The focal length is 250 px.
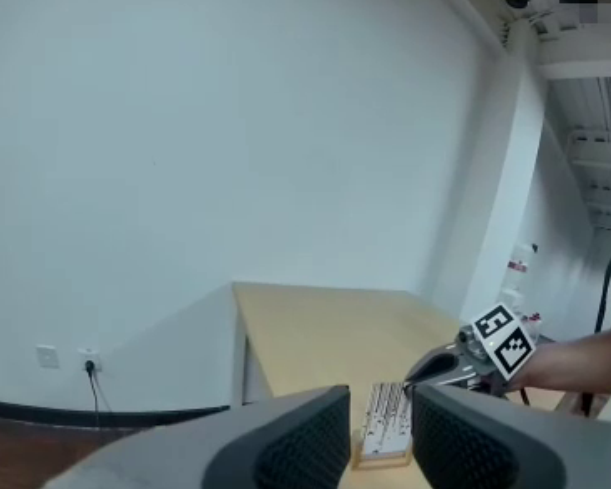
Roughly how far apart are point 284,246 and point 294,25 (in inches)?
34.48

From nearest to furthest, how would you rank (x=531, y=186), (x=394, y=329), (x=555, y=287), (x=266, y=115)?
(x=394, y=329) → (x=266, y=115) → (x=531, y=186) → (x=555, y=287)

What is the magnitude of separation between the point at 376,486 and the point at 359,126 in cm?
114.4

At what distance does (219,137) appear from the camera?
0.86 metres

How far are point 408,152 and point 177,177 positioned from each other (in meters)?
0.99

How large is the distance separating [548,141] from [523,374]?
264.0 centimetres

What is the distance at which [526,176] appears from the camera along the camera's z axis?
119.5 cm

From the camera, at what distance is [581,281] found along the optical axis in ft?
8.68

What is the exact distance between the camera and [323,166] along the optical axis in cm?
100.7

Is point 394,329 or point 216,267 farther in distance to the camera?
point 216,267

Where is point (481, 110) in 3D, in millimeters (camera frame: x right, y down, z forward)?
(1045, -861, 1212)

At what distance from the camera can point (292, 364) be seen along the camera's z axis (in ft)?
1.78

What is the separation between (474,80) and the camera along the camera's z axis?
114.4 centimetres

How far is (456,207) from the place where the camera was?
4.324ft

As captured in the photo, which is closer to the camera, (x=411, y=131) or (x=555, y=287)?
(x=411, y=131)

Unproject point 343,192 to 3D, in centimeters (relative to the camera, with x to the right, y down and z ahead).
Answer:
(15.6, -22.4, 106.4)

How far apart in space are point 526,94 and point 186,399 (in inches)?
97.68

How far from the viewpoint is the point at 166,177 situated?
83.0cm

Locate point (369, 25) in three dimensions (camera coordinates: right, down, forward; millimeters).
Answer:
(230, -979, 898)

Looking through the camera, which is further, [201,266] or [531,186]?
[531,186]

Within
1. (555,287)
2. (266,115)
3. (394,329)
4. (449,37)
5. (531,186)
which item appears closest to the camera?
(394,329)

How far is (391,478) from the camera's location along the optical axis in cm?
26.3

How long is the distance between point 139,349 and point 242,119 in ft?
3.09
